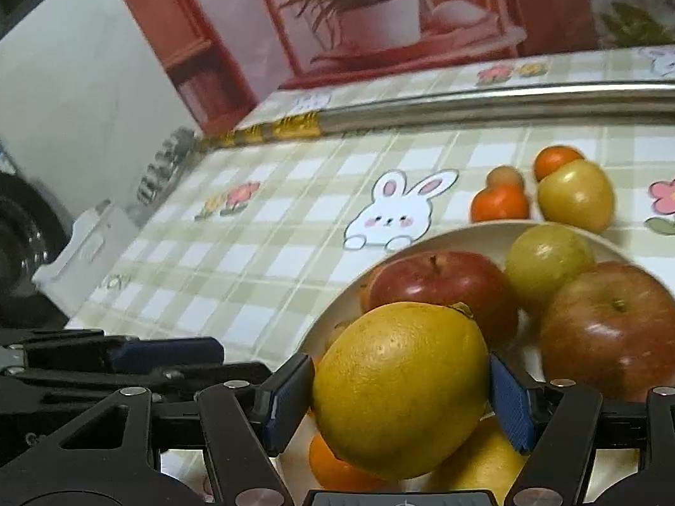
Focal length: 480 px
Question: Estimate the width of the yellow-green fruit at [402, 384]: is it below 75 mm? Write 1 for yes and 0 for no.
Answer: 1

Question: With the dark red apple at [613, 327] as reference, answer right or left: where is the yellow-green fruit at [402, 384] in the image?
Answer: left

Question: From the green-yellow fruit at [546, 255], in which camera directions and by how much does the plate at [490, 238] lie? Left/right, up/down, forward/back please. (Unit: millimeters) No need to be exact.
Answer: left: 17 mm, up: 10 mm, forward: 55 mm

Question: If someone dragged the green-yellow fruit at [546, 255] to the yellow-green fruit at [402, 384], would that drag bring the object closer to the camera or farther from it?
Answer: closer

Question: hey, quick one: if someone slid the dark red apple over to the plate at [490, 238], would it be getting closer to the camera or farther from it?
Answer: farther

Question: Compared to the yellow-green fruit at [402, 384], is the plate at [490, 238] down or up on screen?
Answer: up

